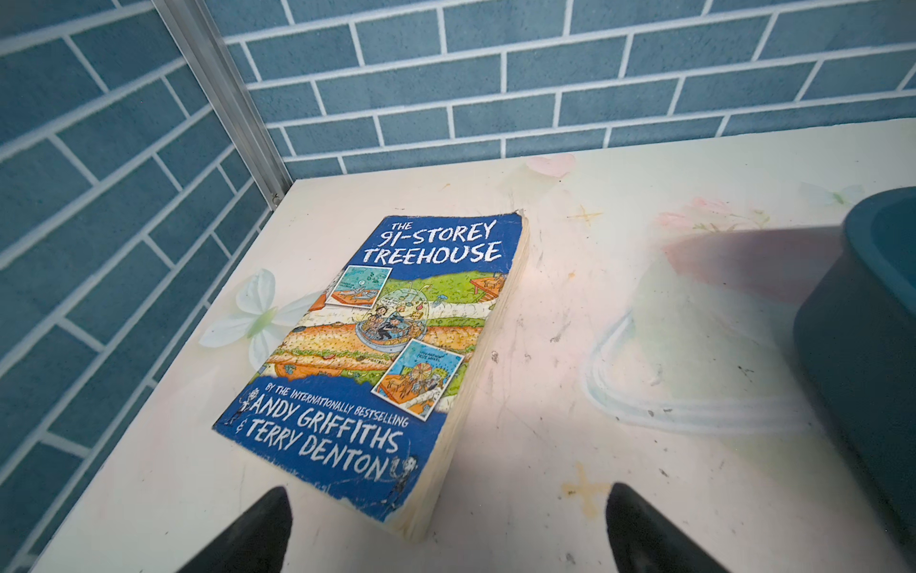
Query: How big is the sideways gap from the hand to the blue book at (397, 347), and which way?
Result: 3.1 centimetres to the left.
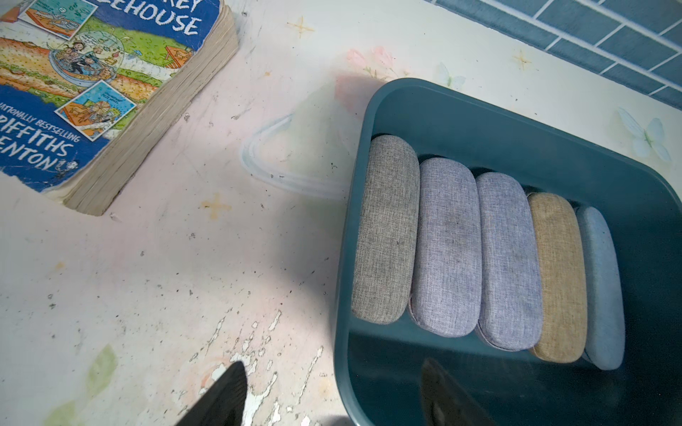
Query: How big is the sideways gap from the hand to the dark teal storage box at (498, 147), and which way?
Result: 16.4 centimetres to the right.
